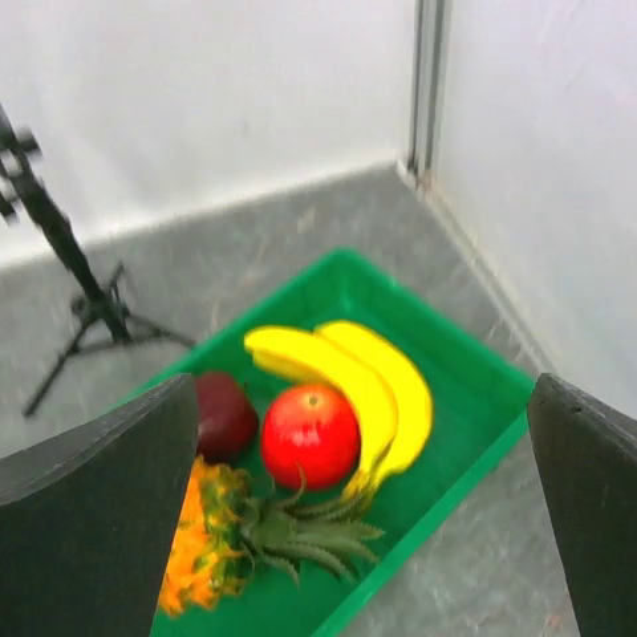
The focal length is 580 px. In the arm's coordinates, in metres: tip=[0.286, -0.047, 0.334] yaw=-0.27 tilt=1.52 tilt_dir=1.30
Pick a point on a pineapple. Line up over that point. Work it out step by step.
Pineapple: at (244, 531)
Going straight down, the gripper lands at: (379, 613)
Error right in the picture ≈ -0.086 m
Error up in the picture ≈ 0.035 m
Picture right, in the arm's axes = (cos(yaw), sin(yaw)) = (cos(-0.27), sin(-0.27)) = (0.964, -0.267)
Picture up, in the arm's axes = (-sin(yaw), cos(yaw)) = (0.267, 0.964)
Move = error right * picture right + error up * picture up = -0.086 * (0.964, -0.267) + 0.035 * (0.267, 0.964) = (-0.074, 0.057) m
Goal = tip + move = (0.286, -0.047) + (-0.074, 0.057) = (0.212, 0.010) m
Length of the move = sqrt((-0.074)^2 + 0.057^2) = 0.093 m
Lined up before the move (within 0.02 m)? 0.093 >= 0.02, so no
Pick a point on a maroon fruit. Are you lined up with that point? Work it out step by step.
Maroon fruit: at (228, 417)
Going straight down, the gripper lands at: (379, 613)
Error right in the picture ≈ -0.115 m
Error up in the picture ≈ 0.129 m
Picture right, in the arm's axes = (cos(yaw), sin(yaw)) = (cos(-0.27), sin(-0.27)) = (0.964, -0.267)
Picture up, in the arm's axes = (-sin(yaw), cos(yaw)) = (0.267, 0.964)
Move = error right * picture right + error up * picture up = -0.115 * (0.964, -0.267) + 0.129 * (0.267, 0.964) = (-0.076, 0.155) m
Goal = tip + move = (0.286, -0.047) + (-0.076, 0.155) = (0.210, 0.108) m
Length of the move = sqrt((-0.076)^2 + 0.155^2) = 0.173 m
Lined up (within 0.02 m)? 0.173 >= 0.02, so no
